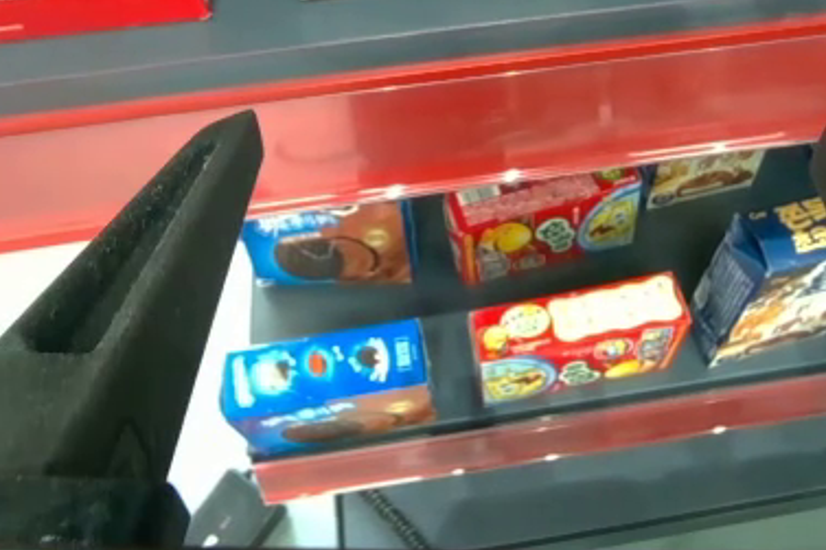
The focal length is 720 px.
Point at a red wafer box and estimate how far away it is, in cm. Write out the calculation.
Location: (579, 338)
Edge pixels: (475, 359), (688, 317)
Apparent size = sqrt((688 - 475)^2 + (359 - 317)^2) = 217 px
Actual size: about 14.6 cm
Distance from the camera = focal length * actual size / apparent size = 720 * 14.6 / 217 = 48.4 cm
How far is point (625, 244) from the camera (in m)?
0.60
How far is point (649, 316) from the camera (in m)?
0.48
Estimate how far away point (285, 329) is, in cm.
56.1
